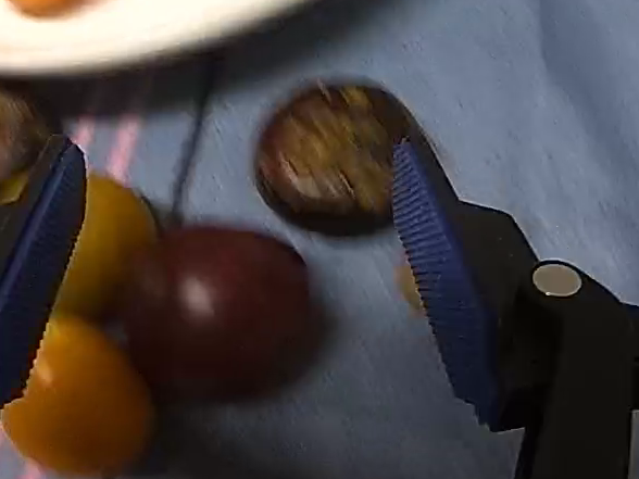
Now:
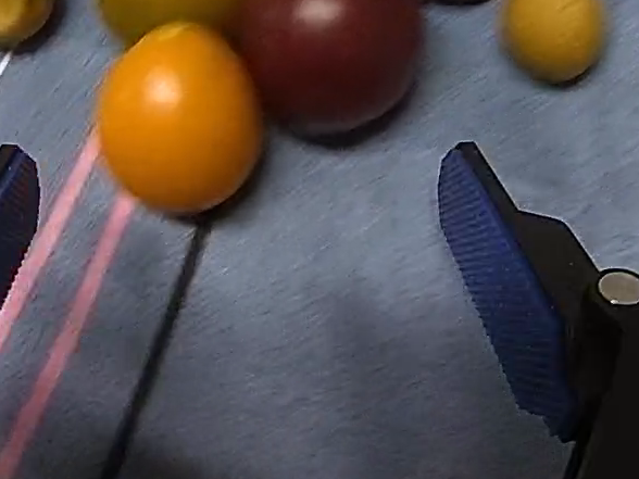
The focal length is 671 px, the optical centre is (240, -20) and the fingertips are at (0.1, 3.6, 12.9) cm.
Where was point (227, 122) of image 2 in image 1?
[116, 419]
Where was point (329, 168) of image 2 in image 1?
[227, 426]
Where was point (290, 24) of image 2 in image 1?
[176, 307]
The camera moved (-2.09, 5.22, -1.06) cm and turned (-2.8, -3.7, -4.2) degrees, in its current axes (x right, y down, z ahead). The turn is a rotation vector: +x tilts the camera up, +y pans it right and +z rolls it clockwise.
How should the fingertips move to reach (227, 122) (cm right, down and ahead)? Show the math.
In image 1: (116, 419)
Lens distortion: too large to triangulate
Estimated depth ~ 12.6 cm
Right of the camera = (x - centre x) * depth / focal length = (227 - 240) * 12.6 / 671 = -0.2 cm
Down from the camera = (y - centre y) * depth / focal length = (122 - (-20)) * 12.6 / 671 = 2.7 cm
From the fingertips = (right, down, depth) - fingertips = (-0.2, 2.7, 12.6) - (0.1, 3.6, 12.9) = (-0.3, -0.9, -0.3) cm
Between the fingers? yes
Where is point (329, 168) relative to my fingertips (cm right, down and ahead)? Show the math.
In image 1: (227, 426)
Lens distortion: too large to triangulate
Estimated depth ~ 14.4 cm
Right of the camera ~ 2.0 cm
Down from the camera ~ 4.2 cm
From the fingertips = (right, down, depth) - fingertips = (2.0, 4.2, 14.4) - (0.1, 3.6, 12.9) = (1.9, 0.6, 1.5) cm
Between the fingers? maybe
